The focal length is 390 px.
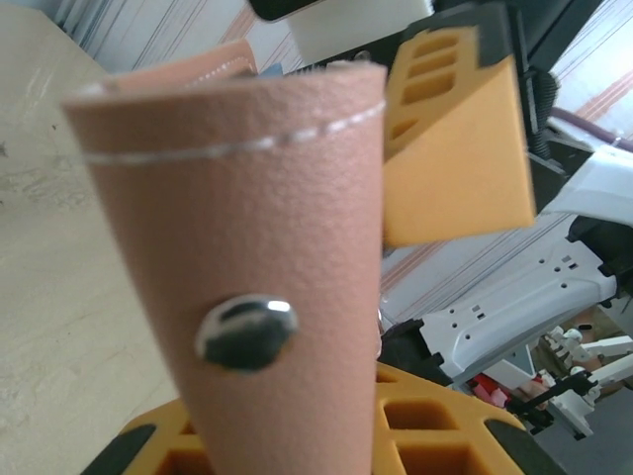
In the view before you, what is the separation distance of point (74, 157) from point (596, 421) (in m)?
2.38

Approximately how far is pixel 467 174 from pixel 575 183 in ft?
0.81

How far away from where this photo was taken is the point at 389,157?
0.211ft

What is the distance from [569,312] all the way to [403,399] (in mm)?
417

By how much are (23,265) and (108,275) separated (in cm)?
7.3

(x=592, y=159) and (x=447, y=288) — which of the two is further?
(x=447, y=288)

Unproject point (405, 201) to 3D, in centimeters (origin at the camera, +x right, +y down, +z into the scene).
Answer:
(1.5, -0.6, 6.4)

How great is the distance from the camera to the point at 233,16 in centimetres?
67.1

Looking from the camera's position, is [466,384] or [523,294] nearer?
[523,294]

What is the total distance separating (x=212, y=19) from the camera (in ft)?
2.23

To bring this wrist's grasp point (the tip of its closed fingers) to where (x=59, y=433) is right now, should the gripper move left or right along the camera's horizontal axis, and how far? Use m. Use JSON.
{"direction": "left", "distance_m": 0.180}

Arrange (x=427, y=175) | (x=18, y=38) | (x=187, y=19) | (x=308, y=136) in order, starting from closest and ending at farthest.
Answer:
(x=308, y=136), (x=427, y=175), (x=18, y=38), (x=187, y=19)

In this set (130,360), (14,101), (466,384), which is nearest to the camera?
(130,360)

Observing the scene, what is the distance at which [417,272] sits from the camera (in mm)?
766

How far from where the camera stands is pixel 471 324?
42.4 centimetres

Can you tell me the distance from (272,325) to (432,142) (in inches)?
1.70

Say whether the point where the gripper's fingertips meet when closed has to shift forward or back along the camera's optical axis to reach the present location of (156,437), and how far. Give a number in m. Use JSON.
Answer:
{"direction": "back", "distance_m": 0.034}

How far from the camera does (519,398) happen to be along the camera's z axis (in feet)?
3.00

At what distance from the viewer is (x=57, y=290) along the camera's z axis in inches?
13.39

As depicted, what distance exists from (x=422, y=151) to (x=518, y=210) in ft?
0.09

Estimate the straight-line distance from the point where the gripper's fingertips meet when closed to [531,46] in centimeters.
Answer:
18.3

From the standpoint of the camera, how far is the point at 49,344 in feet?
1.00

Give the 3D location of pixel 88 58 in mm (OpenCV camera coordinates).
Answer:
(-386, -303, 657)

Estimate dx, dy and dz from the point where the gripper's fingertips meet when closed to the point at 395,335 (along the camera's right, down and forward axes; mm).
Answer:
(97, 85, 363)

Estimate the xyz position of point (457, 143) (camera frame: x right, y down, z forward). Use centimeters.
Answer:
(2.6, -1.6, 6.9)

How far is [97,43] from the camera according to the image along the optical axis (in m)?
0.73
